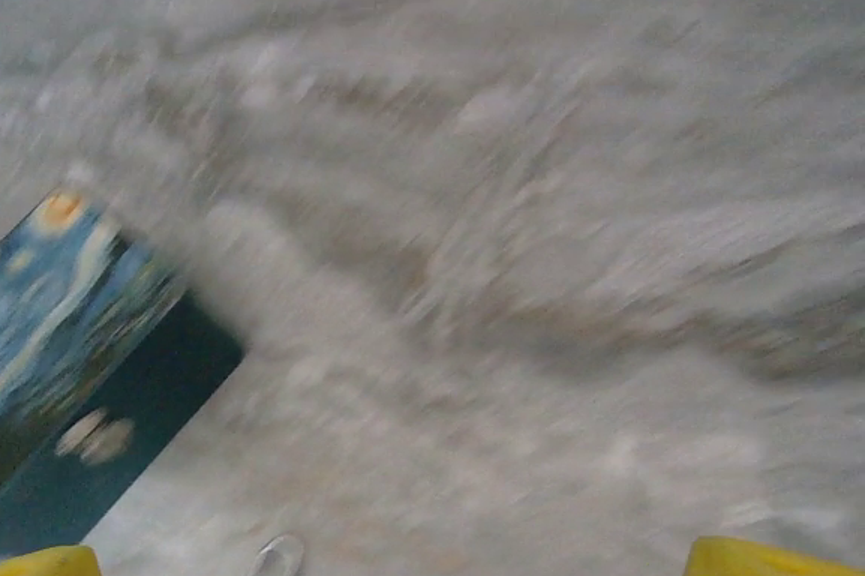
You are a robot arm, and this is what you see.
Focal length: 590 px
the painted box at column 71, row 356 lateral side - Left.
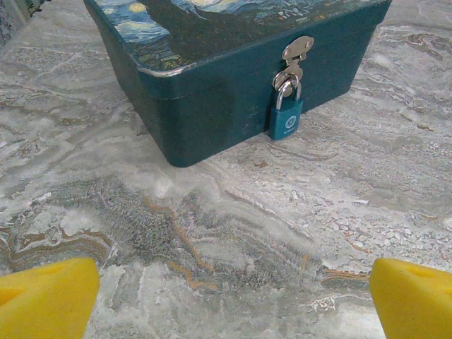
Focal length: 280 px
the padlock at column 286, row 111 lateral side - Right.
